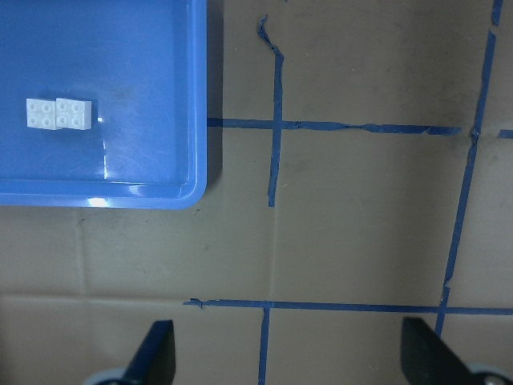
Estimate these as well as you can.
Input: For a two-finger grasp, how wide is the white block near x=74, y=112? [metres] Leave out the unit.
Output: 0.036
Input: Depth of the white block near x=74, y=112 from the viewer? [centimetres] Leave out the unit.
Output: 41.7
